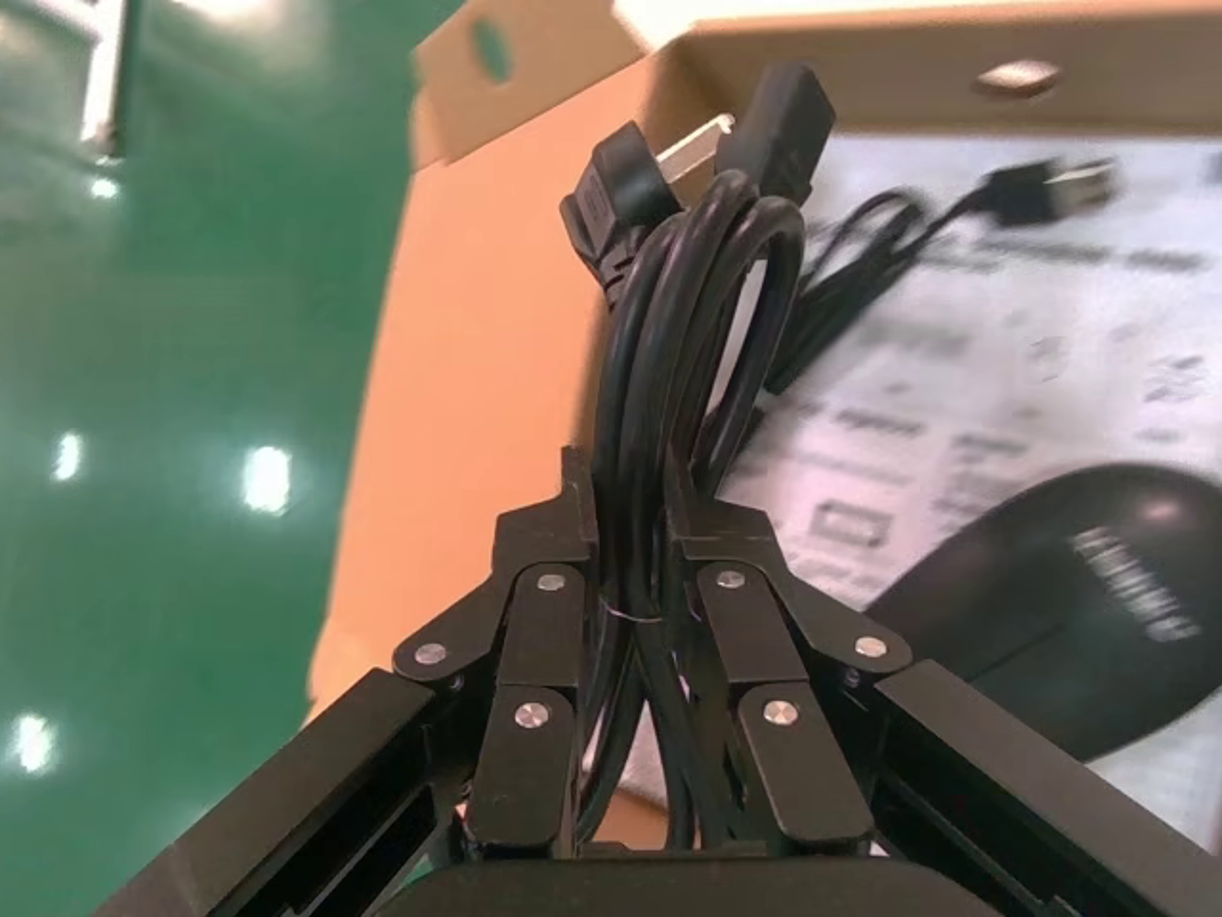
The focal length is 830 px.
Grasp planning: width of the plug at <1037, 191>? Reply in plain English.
To fit around the plug at <1037, 191>, the fingers should spread 17 mm.
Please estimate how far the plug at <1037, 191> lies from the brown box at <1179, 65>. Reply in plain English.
The vector from the plug at <1037, 191> to the brown box at <1179, 65> has a length of 41 mm.
